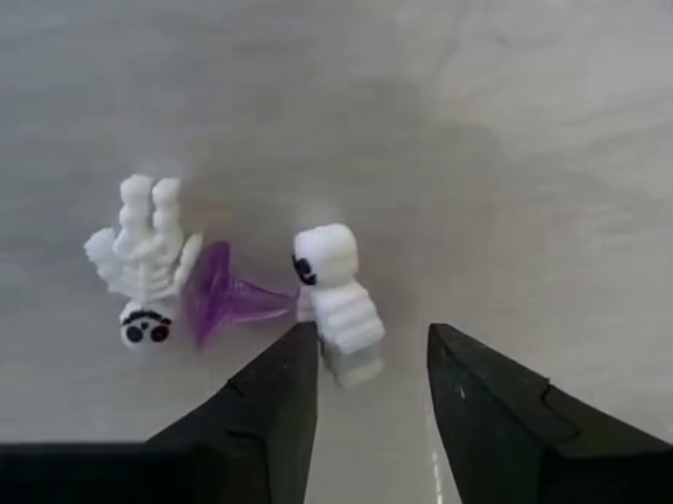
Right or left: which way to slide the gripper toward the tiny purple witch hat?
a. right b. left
b
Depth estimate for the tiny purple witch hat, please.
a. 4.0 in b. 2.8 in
a
